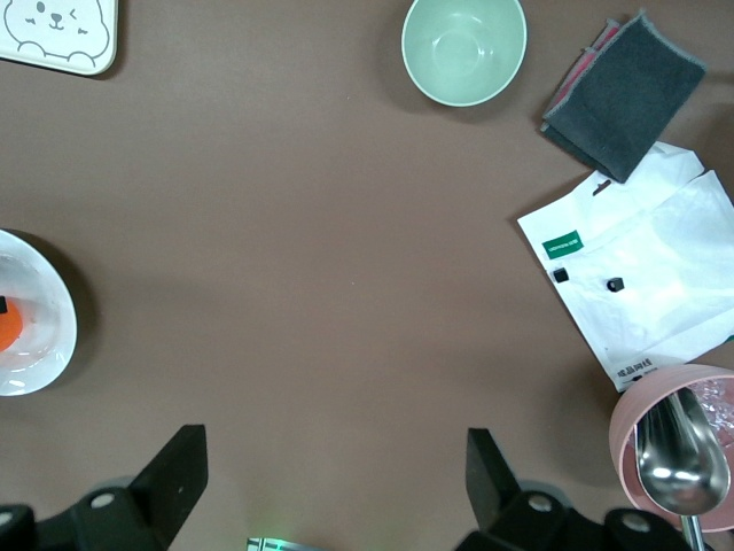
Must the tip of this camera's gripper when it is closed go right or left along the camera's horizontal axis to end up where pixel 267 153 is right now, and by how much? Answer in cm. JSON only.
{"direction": "left", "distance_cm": 10.7}

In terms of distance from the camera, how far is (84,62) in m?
0.493

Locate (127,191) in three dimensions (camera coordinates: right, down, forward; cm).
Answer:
(-29.2, -10.4, 53.2)

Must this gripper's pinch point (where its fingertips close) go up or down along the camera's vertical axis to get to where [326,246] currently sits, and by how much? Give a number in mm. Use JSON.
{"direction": "up", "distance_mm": 97}

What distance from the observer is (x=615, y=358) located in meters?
0.551

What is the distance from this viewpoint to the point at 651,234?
51.1cm

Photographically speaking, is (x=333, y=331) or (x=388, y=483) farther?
(x=388, y=483)

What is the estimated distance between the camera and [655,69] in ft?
1.516

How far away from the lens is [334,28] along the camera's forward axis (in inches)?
18.77

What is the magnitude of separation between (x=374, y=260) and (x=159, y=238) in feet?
0.872

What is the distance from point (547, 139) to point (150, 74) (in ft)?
1.487

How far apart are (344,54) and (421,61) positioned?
0.085 m

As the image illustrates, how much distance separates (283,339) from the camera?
1.869ft

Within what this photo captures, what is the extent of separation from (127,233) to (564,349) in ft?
1.847

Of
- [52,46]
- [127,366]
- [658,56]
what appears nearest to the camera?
[658,56]

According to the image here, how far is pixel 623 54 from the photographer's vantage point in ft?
1.507

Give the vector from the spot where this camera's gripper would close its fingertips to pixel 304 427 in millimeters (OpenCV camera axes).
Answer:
(-78, 143, 436)

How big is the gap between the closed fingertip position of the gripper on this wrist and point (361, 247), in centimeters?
38.3

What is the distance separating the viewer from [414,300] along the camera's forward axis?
548 mm

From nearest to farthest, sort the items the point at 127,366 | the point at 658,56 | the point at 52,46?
the point at 658,56 < the point at 52,46 < the point at 127,366

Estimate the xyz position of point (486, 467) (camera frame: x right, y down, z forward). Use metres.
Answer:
(0.032, 0.053, 0.122)

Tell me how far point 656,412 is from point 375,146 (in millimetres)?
451

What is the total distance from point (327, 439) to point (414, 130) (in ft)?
1.356

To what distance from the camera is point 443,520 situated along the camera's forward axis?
2.053ft

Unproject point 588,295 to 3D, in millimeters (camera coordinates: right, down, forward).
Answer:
(264, 22, 533)

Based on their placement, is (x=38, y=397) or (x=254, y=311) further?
(x=38, y=397)

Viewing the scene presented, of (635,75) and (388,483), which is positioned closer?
(635,75)
